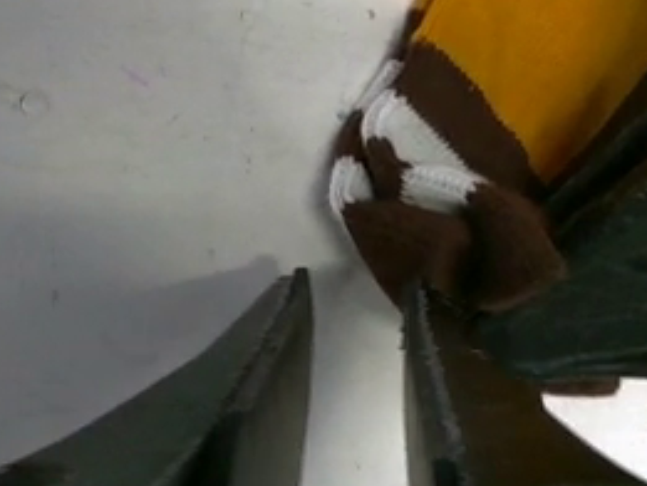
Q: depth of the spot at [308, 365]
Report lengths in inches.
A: Roughly 6.3 in from the viewpoint.
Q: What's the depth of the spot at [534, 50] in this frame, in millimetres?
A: It's about 176 mm away.
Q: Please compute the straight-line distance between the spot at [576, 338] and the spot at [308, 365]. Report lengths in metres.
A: About 0.045 m, straight-line.
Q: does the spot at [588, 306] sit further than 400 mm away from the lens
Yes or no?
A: No
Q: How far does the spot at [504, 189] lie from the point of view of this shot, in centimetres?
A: I'd say 15.9 cm.
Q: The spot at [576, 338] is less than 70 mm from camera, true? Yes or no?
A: No
